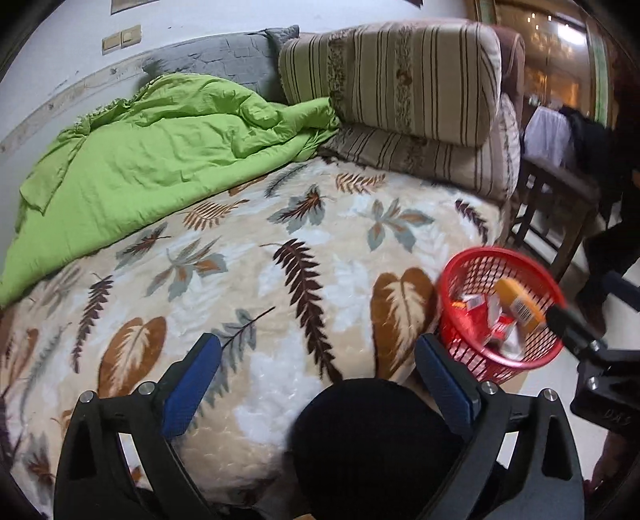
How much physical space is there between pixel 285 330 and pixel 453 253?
0.925 ft

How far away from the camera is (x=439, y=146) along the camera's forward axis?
1.690 ft

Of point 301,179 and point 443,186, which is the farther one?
point 301,179

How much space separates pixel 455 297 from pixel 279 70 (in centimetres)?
94.1

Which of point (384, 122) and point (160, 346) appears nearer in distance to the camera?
point (160, 346)

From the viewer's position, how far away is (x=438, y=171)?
515 millimetres

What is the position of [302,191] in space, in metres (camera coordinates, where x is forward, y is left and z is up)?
(0.545, 0.036, 0.173)

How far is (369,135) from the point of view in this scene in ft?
2.153

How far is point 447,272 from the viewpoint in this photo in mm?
296

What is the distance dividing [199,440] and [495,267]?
0.459 m

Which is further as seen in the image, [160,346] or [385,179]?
[385,179]

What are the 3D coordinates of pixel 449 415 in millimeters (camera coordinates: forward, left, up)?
(69, -48, -55)

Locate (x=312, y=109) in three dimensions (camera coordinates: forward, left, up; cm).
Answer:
(63.4, 1.9, 47.2)

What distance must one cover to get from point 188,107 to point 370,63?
22.97 inches

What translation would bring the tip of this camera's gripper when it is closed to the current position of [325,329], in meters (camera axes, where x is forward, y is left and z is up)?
(0.134, -0.007, -0.035)

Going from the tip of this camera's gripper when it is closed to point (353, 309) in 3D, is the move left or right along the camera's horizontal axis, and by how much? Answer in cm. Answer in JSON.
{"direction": "right", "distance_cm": 4.1}

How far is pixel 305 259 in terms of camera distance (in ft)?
1.159

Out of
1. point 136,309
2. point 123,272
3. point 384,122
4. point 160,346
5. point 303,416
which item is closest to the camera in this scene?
point 303,416

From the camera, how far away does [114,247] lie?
1.476 feet

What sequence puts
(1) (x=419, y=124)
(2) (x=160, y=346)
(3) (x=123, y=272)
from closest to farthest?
(2) (x=160, y=346)
(3) (x=123, y=272)
(1) (x=419, y=124)

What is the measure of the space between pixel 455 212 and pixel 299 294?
352 millimetres

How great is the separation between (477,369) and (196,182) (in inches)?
27.38

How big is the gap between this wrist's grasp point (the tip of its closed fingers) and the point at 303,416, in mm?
120

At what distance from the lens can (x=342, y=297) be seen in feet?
0.968

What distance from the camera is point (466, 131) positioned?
419 millimetres

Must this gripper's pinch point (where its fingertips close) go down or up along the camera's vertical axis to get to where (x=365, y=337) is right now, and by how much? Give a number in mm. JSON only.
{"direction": "down", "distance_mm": 43}

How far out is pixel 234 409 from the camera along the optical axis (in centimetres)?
19.6
